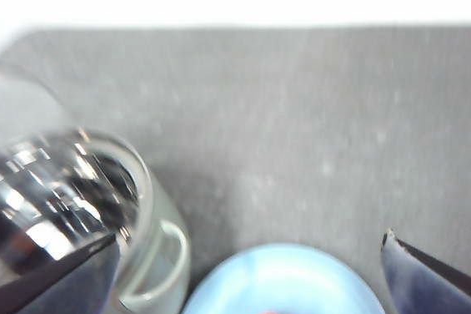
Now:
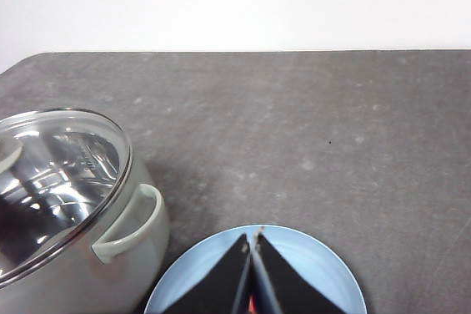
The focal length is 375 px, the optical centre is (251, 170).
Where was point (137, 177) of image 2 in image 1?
[158, 212]
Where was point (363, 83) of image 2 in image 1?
[383, 68]
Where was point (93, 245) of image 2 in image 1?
[124, 299]
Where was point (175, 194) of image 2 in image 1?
[192, 203]
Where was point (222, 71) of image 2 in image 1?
[230, 52]
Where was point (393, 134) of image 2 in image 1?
[417, 131]
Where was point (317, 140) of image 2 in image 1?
[335, 139]
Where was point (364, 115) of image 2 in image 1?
[385, 108]
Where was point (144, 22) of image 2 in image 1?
out of view
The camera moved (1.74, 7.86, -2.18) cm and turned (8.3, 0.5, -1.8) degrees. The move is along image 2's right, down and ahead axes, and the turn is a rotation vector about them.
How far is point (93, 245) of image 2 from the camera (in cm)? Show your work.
Same point in image 1: (124, 299)
Lens distortion: small
Corrected for the turn = (124, 299) rotated by (-8.3, -0.5, 1.8) degrees = (107, 359)
Disparity in y = 359 - 245 = 114 px
Pixels from centre = 359 - 170 = 189 px
Depth = (focal length · move down - pixels from centre · move ahead) / disparity = (375 · 7.86 - 189 · (-2.18)) / 114 = (2947.5 - (-412.02)) / 114 = 3359.52 / 114 = 29.5 cm
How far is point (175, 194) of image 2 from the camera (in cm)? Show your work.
Same point in image 1: (192, 203)
Lens distortion: small
Corrected for the turn = (192, 203) rotated by (-8.3, -0.5, 1.8) degrees = (185, 257)
Disparity in y = 257 - 194 = 63 px
Pixels from centre = 257 - 170 = 87 px
Depth = (focal length · move down - pixels from centre · move ahead) / disparity = (375 · 7.86 - 87 · (-2.18)) / 63 = (2947.5 - (-189.66)) / 63 = 3137.16 / 63 = 49.8 cm
